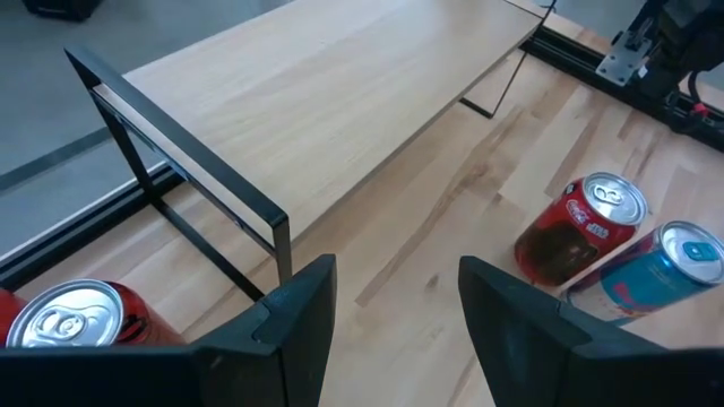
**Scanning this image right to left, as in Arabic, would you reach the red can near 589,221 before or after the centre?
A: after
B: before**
B

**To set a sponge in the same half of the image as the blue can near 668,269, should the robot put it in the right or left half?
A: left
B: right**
B

